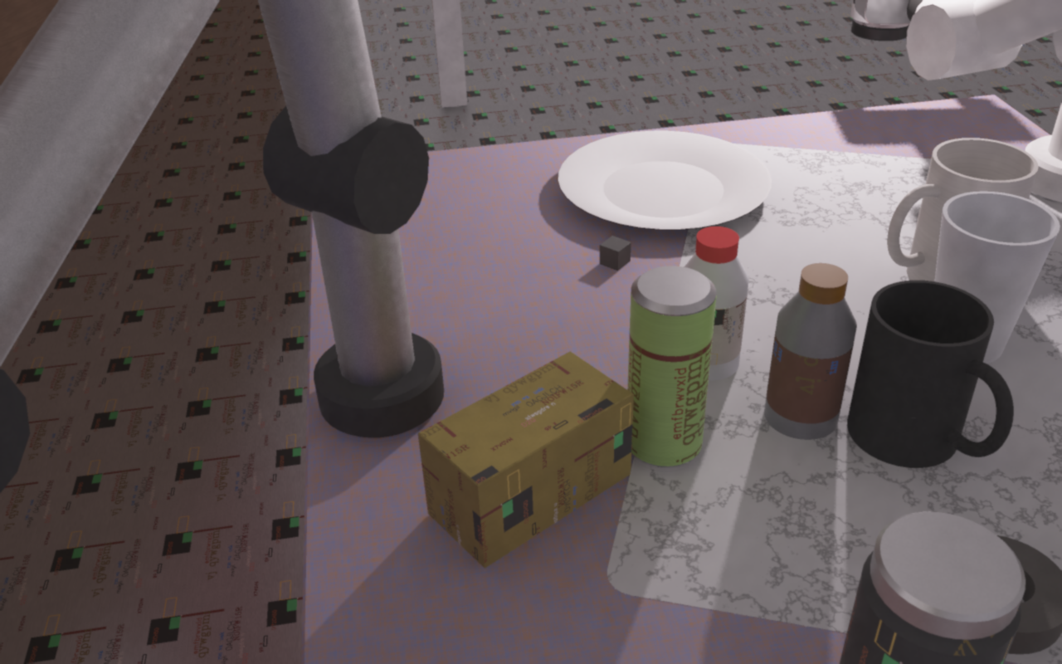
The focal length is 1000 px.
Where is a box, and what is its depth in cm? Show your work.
Position in the image: (526, 456)
Endpoints: (429, 515), (625, 389)
Size in the image = sqrt((625 - 429)^2 + (515 - 389)^2) = 233 px
Physical size: about 14.9 cm
Depth = focal length * physical size / size in the image = 1000 * 14.9 / 233 = 63.9 cm
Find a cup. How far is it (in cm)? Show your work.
Position in the image: (994, 261)
Endpoints: (938, 249), (1030, 291)
Size in the image = sqrt((1030 - 938)^2 + (291 - 249)^2) = 101 px
Physical size: about 7.0 cm
Depth = focal length * physical size / size in the image = 1000 * 7.0 / 101 = 69.3 cm
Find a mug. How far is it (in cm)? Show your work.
Position in the image: (924, 378)
Endpoints: (920, 467), (957, 287)
Size in the image = sqrt((957 - 920)^2 + (467 - 287)^2) = 184 px
Physical size: about 12.3 cm
Depth = focal length * physical size / size in the image = 1000 * 12.3 / 184 = 66.8 cm
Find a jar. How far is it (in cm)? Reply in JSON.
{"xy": [935, 595], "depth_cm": 40.6}
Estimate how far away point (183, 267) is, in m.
2.695
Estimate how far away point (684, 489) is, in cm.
66.7
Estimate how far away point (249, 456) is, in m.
2.082
